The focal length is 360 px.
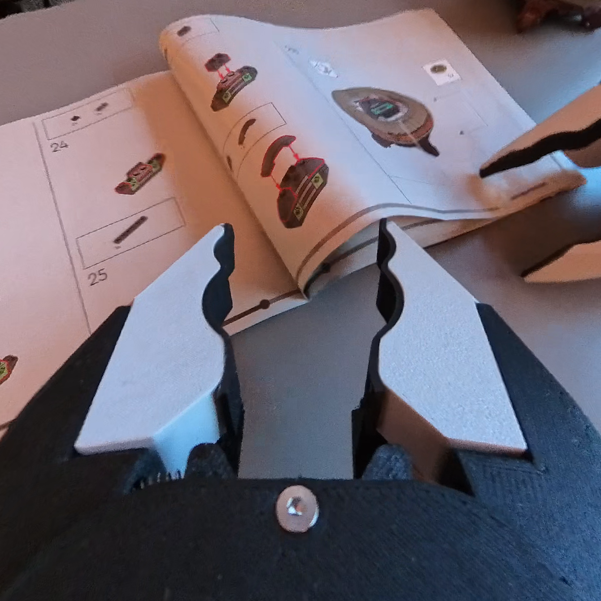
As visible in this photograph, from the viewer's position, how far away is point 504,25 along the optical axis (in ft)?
0.82

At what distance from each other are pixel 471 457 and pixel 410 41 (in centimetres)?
28.5

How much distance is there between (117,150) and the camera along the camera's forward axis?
0.662ft

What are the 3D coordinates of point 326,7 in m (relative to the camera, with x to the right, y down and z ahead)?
(0.020, -0.225, 0.249)

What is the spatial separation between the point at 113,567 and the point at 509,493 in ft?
0.18

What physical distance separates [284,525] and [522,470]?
0.04 metres

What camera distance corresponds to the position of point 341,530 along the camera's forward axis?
52 millimetres

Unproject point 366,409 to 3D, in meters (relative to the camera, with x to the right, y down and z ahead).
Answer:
(0.030, 0.047, 0.168)

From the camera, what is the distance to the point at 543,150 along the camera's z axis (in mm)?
183

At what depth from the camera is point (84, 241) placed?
0.19 m

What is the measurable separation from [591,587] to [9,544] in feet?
0.26

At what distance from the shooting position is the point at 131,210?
0.629 ft

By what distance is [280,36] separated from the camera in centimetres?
22.1

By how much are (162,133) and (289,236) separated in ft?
0.37

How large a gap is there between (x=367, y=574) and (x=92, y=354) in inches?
2.62

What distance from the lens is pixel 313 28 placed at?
0.24 metres

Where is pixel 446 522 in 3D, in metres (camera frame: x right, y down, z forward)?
(0.020, 0.029, 0.052)

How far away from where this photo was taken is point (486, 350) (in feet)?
0.26
